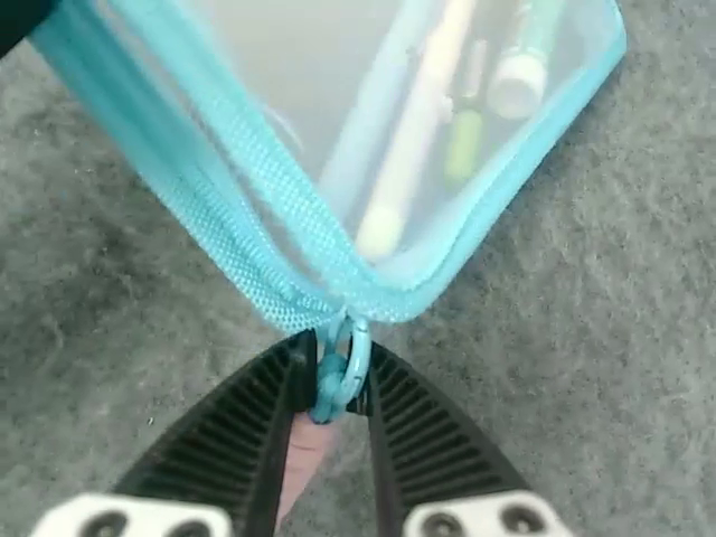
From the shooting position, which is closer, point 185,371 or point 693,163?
point 185,371

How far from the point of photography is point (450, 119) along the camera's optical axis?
0.202 m

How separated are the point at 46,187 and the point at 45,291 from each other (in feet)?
0.130

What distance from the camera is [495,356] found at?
210mm

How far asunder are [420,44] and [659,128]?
12.5 centimetres

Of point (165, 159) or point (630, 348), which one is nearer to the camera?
point (165, 159)

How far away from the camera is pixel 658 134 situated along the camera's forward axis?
0.240 meters

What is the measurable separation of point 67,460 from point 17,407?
0.026 meters

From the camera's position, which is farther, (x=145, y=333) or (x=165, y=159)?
(x=145, y=333)

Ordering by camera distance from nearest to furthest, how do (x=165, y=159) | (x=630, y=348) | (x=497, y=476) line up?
(x=497, y=476) → (x=165, y=159) → (x=630, y=348)

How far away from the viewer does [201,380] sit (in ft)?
0.627

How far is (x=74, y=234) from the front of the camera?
191 millimetres

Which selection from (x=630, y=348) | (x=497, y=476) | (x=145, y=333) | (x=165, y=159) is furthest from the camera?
(x=630, y=348)

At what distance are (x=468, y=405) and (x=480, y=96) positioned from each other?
0.415 ft

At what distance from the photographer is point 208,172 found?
12.2 centimetres

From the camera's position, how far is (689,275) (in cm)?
23.2

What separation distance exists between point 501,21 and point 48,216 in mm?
200

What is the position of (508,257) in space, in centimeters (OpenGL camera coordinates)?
(6.0, 0.5, -21.7)

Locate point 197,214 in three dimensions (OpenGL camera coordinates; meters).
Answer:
(-0.042, 0.014, -0.126)

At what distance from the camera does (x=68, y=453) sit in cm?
18.1

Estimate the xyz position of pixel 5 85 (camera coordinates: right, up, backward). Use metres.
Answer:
(-0.139, 0.070, -0.192)

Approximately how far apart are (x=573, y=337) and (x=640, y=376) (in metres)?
0.035

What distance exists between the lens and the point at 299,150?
0.189 metres
